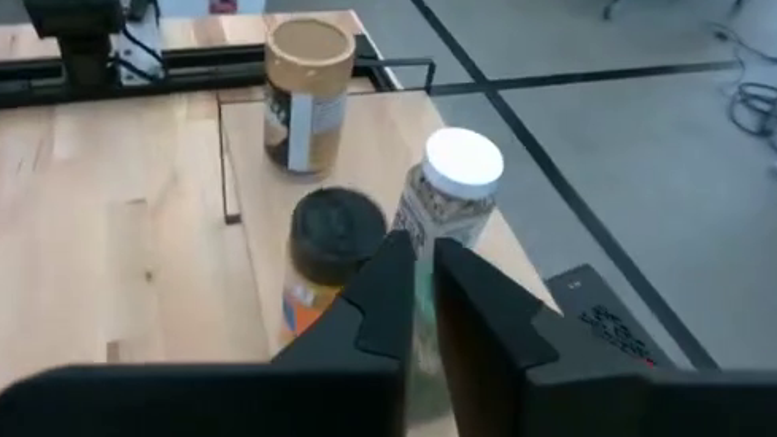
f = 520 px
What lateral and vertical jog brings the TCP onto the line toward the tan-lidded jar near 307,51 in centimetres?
Left: 5.6 centimetres, up: 1.0 centimetres
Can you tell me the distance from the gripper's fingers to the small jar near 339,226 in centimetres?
12.8 centimetres
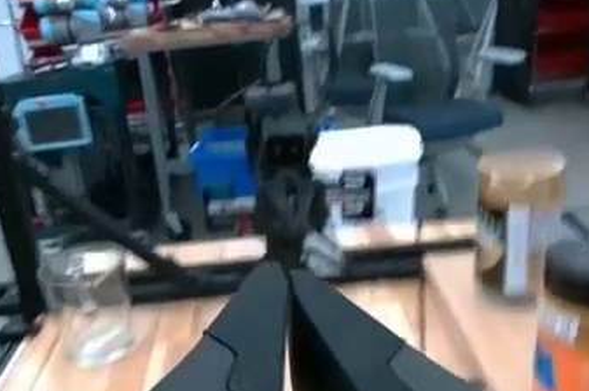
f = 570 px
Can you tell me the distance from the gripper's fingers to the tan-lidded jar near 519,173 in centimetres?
35.7 centimetres
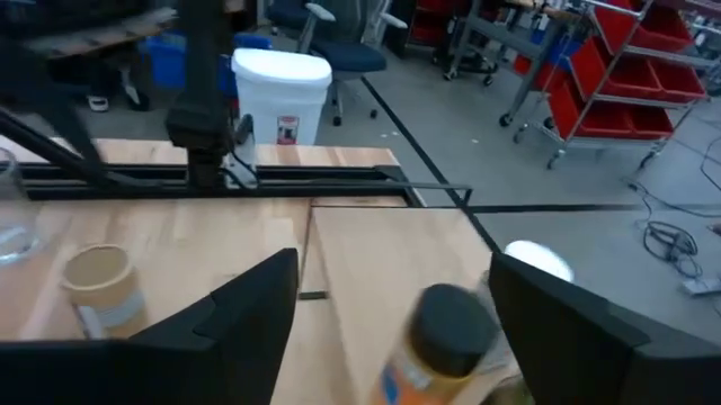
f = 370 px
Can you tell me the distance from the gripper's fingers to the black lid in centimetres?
9.4 centimetres
